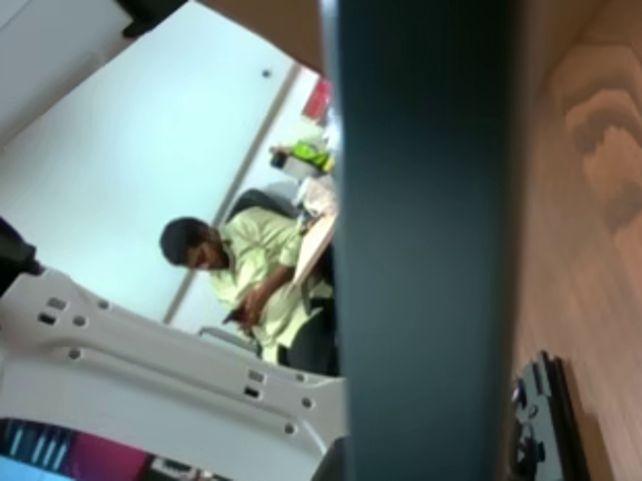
Query: depth from camera for the point at (23, 432)
Result: 1.496 m
Query: Range to the point at (601, 162)?
Result: 0.579 m
Query: closer to camera: the point at (265, 380) or the point at (122, 114)?
Result: The point at (265, 380)
Query: Tell me the distance between the camera and the point at (285, 409).
Result: 0.345 m
